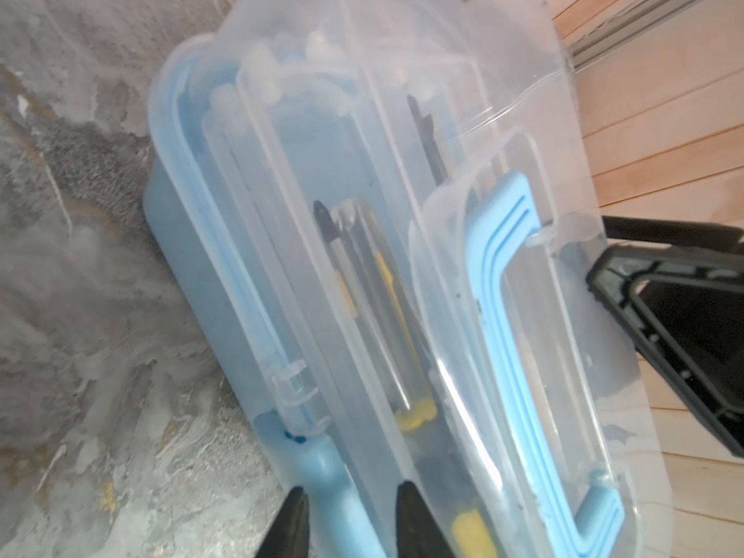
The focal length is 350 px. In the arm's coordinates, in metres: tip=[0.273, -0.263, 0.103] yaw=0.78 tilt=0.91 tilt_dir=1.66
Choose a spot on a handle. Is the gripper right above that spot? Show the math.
Handle: at (500, 329)
Going straight down, the gripper lands at: (221, 451)
Error right in the image ≈ 0.024 m
Error up in the image ≈ 0.044 m
Image right, in the arm's axes = (cos(yaw), sin(yaw)) = (cos(0.78), sin(0.78)) = (0.711, 0.703)
Image up, in the arm's axes = (-sin(yaw), cos(yaw)) = (-0.703, 0.711)
Move = error right · image right + error up · image up = 0.024 · (0.711, 0.703) + 0.044 · (-0.703, 0.711) = (-0.014, 0.048) m
New position = tip + move = (0.273, -0.263) + (-0.014, 0.048) = (0.259, -0.215) m
Length of the move = √((-0.014)² + 0.048²) = 0.050 m
Lined up (within 0.02 m)? 0.050 ≥ 0.02, so no
